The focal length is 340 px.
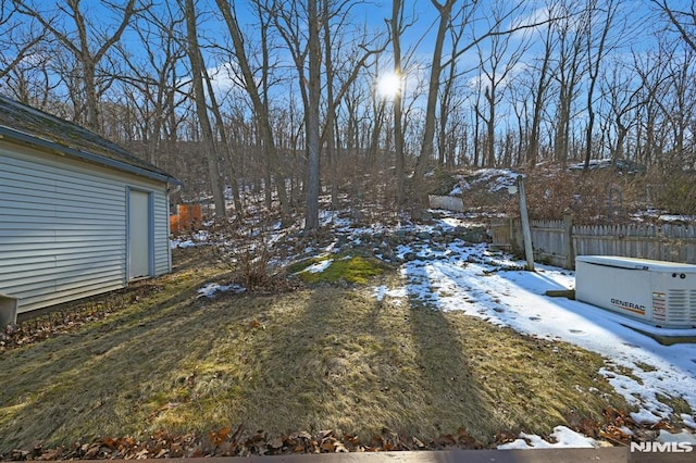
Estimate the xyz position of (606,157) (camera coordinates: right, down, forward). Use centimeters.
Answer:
(1953, -563, 2555)

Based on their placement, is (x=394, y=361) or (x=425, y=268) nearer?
(x=394, y=361)

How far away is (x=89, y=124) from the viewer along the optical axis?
1279cm

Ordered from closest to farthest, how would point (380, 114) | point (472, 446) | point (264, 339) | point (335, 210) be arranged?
1. point (472, 446)
2. point (264, 339)
3. point (335, 210)
4. point (380, 114)

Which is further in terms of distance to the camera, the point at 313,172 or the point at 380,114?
the point at 380,114

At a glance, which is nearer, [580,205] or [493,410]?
[493,410]

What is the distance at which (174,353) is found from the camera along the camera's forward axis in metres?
3.66

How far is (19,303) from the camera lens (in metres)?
5.05

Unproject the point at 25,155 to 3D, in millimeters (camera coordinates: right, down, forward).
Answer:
(-4933, -1156, 5168)

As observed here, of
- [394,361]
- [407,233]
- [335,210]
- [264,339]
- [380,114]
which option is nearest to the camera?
[394,361]

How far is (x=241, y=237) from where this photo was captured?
6504mm

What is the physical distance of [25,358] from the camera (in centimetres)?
377

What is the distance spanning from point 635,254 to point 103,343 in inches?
342

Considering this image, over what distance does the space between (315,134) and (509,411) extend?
10.2 m

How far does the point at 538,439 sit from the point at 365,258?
629 centimetres

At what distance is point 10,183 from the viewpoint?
4.96 metres

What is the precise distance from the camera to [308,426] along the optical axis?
2.41 meters

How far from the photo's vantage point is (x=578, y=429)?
2.38 meters

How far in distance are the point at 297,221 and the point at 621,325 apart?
39.1ft

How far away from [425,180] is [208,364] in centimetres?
1607

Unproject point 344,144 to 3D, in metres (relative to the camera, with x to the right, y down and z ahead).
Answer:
(-0.33, -7.53, 29.06)

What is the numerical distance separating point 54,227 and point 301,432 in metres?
5.83

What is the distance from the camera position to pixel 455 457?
204 cm
